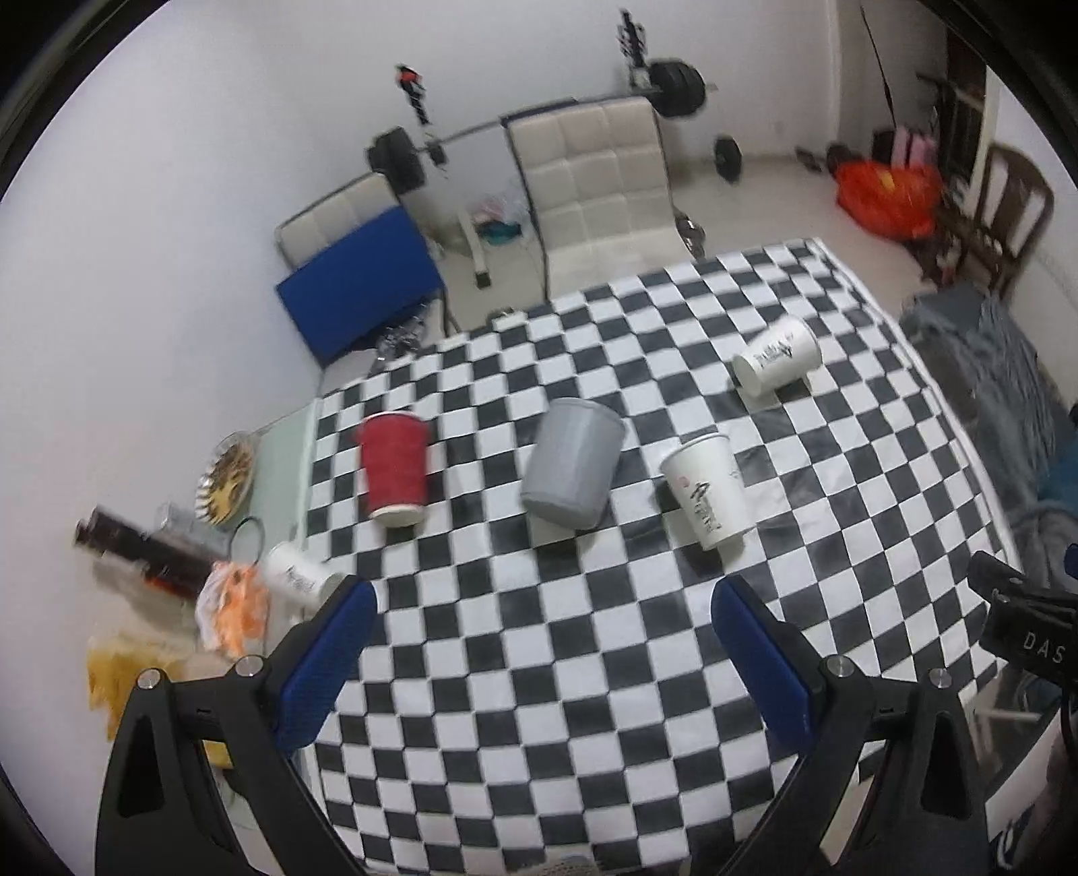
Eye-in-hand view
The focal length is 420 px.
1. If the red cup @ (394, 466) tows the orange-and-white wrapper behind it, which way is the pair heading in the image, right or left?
right
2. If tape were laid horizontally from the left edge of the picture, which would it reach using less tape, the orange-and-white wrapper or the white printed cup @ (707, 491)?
the orange-and-white wrapper
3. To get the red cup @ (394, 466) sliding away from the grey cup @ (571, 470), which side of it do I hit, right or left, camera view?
right
